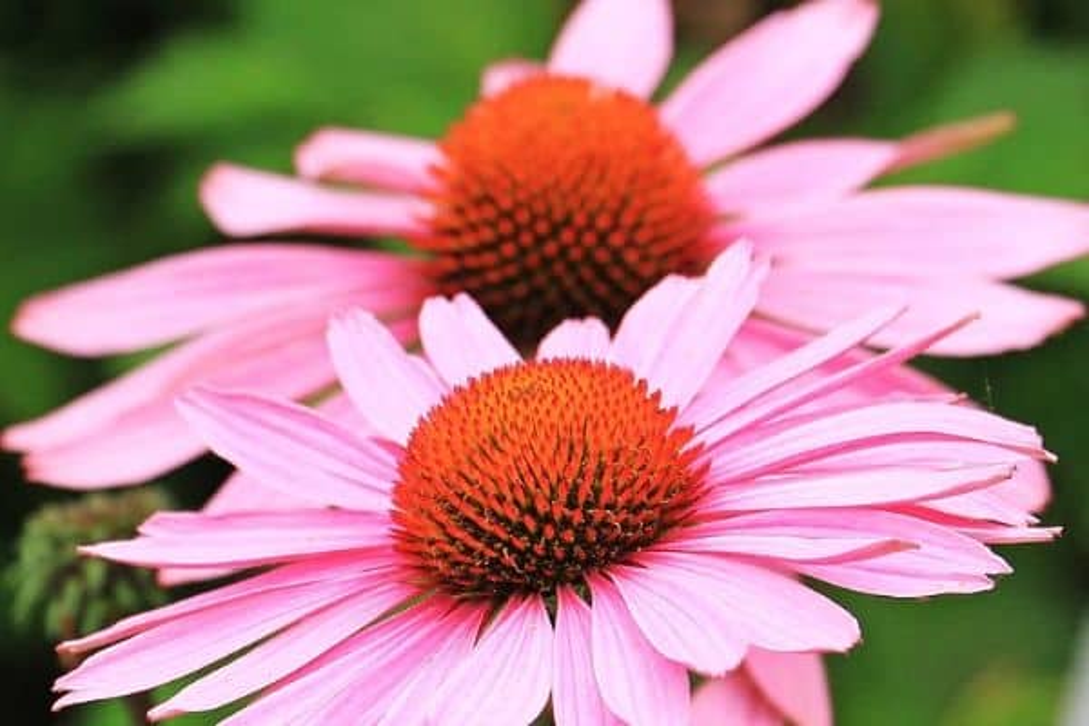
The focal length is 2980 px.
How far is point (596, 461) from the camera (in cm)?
26.0
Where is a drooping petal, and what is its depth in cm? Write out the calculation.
Location: (209, 294)
Edge pixels: (13, 323), (416, 265)
Size in pixels = sqrt((416 - 13)^2 + (323 - 265)^2) = 407 px
True size ≈ 4.7 cm
Depth = focal length * true size / size in pixels = 2980 * 4.7 / 407 = 34.4 cm
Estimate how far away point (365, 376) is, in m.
0.287
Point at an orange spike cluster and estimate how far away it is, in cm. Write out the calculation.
Location: (539, 480)
Edge pixels: (394, 519), (688, 432)
Size in pixels = sqrt((688 - 394)^2 + (519 - 432)^2) = 307 px
True size ≈ 2.7 cm
Depth = focal length * true size / size in pixels = 2980 * 2.7 / 307 = 26.2 cm
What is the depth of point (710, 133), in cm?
35.7
